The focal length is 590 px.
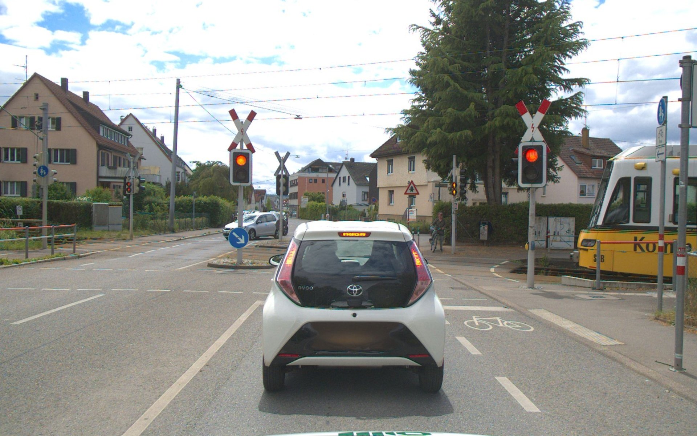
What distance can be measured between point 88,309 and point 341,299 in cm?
619

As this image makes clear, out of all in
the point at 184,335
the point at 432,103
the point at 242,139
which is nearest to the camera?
the point at 184,335

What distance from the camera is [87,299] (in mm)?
10347

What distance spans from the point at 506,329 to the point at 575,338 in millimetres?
985

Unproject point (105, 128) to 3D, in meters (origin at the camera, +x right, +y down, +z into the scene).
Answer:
(-24.62, -8.14, 58.00)

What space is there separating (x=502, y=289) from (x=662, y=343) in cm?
587

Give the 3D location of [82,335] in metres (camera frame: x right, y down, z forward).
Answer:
(-3.41, 1.45, 7.36)

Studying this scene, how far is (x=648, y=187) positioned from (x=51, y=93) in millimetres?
52151

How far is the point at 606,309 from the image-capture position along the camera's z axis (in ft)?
33.2

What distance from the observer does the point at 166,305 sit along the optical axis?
9.81 meters

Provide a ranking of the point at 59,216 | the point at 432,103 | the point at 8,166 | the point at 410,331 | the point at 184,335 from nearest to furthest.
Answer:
the point at 410,331 → the point at 184,335 → the point at 432,103 → the point at 59,216 → the point at 8,166

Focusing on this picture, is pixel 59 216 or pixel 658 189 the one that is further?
pixel 59 216

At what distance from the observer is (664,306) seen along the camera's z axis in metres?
10.3

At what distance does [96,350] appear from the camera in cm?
657

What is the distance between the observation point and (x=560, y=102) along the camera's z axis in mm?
25696

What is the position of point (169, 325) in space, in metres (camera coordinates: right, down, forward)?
(-2.55, 1.46, 8.09)

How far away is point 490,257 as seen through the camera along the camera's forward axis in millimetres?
23589

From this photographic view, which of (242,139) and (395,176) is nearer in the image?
(242,139)

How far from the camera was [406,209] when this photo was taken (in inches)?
2114

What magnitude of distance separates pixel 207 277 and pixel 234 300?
154 inches

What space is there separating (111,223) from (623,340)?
103 ft

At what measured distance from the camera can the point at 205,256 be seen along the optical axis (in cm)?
2161

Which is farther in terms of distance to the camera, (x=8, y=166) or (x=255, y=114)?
(x=8, y=166)
